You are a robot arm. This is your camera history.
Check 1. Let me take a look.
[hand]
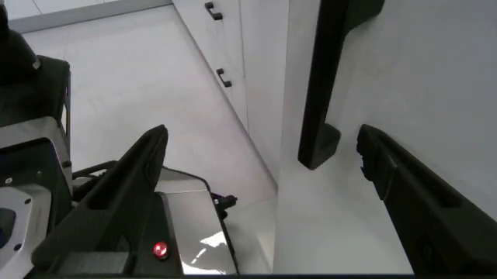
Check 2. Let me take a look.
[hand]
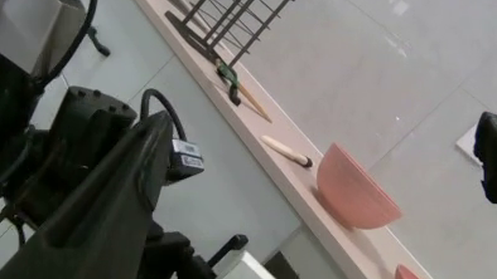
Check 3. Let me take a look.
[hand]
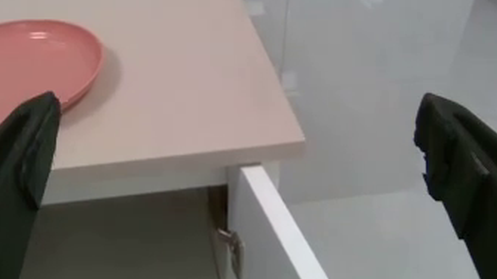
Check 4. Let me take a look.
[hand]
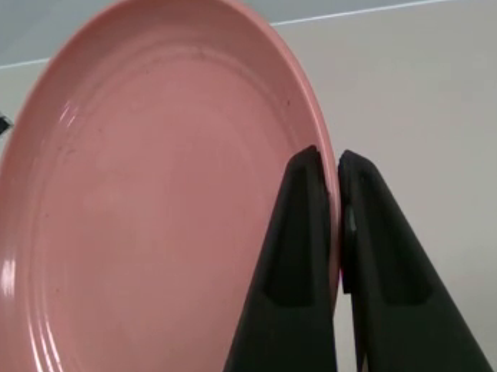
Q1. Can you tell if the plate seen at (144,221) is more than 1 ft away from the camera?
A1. No.

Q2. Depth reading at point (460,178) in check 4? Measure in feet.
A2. Roughly 1.3 ft.

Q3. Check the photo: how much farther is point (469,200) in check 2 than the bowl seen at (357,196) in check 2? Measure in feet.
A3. 1.4 ft more distance.

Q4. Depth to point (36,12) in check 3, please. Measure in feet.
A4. Close to 1.7 ft.

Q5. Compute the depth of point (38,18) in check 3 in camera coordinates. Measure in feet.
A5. The depth is 1.7 ft.

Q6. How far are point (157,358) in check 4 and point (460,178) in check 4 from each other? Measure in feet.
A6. Estimated: 1.1 ft.

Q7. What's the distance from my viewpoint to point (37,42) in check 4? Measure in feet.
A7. Its depth is about 3.4 ft.

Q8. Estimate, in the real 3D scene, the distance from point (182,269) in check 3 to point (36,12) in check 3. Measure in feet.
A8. 1.3 ft or so.

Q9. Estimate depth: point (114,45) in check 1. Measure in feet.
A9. 5.3 ft.

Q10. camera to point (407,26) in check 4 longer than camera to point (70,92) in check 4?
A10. Yes.

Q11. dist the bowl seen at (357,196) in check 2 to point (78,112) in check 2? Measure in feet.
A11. The distance is about 1.2 ft.

